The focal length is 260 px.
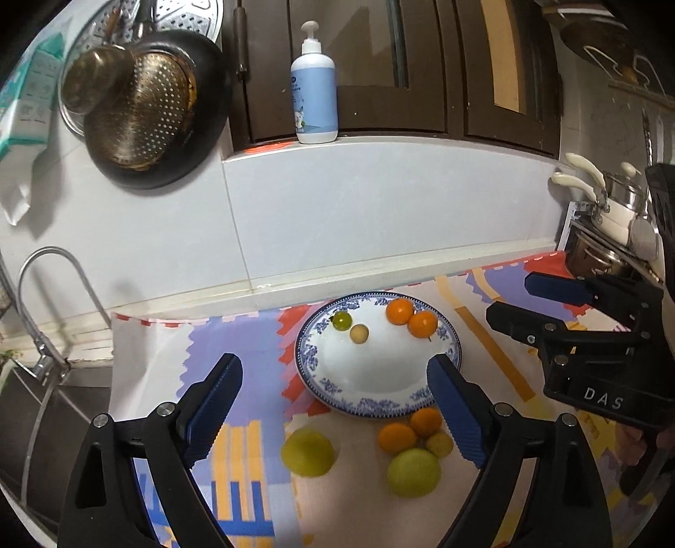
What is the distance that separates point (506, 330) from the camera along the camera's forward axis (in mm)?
124

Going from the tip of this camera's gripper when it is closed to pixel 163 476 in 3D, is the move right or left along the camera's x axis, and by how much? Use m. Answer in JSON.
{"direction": "left", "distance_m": 0.042}

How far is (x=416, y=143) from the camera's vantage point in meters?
0.321

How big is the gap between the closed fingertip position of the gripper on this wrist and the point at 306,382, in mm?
176

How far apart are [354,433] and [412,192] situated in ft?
1.105

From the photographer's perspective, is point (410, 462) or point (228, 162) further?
point (228, 162)

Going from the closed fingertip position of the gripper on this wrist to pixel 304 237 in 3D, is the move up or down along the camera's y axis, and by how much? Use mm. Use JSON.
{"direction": "up", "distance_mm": 107}

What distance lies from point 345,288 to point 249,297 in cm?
15.4

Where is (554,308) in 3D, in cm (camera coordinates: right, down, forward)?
(41.5, 4.1, 35.9)

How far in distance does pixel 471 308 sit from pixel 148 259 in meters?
0.530

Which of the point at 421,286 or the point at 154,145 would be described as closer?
the point at 154,145

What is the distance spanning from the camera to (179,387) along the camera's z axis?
29.3cm

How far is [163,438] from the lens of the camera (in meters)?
0.053

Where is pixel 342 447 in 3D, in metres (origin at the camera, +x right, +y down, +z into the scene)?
(0.008, 0.165, 0.230)

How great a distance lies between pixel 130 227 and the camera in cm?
29.5

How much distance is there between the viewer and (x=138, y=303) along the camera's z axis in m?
0.365

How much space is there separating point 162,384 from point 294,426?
210mm

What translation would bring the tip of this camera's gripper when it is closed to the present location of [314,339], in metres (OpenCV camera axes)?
(-0.027, 0.038, 0.219)

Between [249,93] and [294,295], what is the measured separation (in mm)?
328

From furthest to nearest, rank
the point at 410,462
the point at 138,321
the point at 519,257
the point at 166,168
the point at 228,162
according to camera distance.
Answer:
the point at 519,257, the point at 138,321, the point at 228,162, the point at 166,168, the point at 410,462

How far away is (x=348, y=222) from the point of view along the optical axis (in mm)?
373

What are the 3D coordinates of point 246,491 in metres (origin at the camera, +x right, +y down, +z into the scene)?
(-0.087, 0.203, 0.186)

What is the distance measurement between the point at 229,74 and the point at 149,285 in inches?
13.63

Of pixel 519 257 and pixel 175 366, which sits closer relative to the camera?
pixel 175 366

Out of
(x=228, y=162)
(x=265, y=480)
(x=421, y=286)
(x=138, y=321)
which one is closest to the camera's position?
(x=265, y=480)

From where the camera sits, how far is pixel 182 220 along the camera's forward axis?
315 mm

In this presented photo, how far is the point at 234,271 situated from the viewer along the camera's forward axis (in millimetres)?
379
